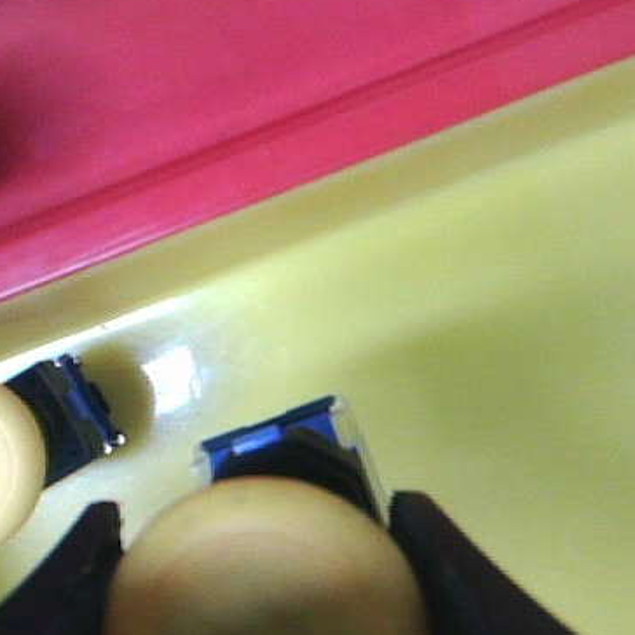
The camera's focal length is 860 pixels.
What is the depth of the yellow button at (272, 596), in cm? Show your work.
Real size: about 3.3 cm
Edges: (110, 596), (419, 596)
Size in the image = 419 - 110 = 309 px
Distance = focal length * real size / size in the image = 860 * 3.3 / 309 = 9.2 cm
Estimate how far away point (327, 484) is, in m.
0.114
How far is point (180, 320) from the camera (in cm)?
25.2
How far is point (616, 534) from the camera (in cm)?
24.8
